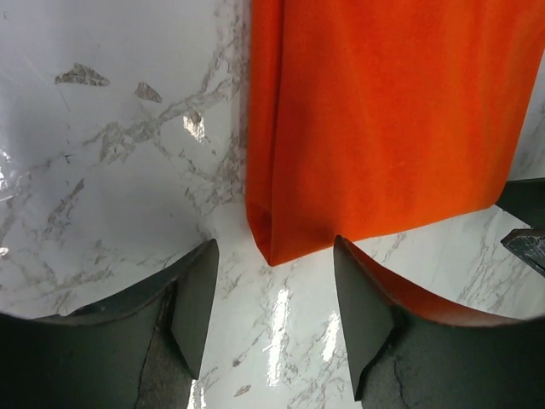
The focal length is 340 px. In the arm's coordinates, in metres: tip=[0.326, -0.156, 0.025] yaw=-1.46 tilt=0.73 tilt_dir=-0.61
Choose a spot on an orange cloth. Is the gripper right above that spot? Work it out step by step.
Orange cloth: pixel (388, 106)
Going straight down, the gripper lands at: (273, 247)
Error right in the picture ≈ 0.058 m
Error up in the picture ≈ 0.059 m
Picture right, in the arm's axes = (cos(yaw), sin(yaw)) = (cos(-1.46), sin(-1.46)) = (0.111, -0.994)
Picture up, in the arm's axes = (-sin(yaw), cos(yaw)) = (0.994, 0.111)
Move = error right × picture right + error up × picture up = 0.058 × (0.111, -0.994) + 0.059 × (0.994, 0.111) = (0.065, -0.051) m
Target = tip + move = (0.326, -0.156) + (0.065, -0.051) = (0.391, -0.207) m
Length of the move = √(0.065² + (-0.051)²) = 0.083 m
Lined up (within 0.02 m)? 0.083 ≥ 0.02, so no
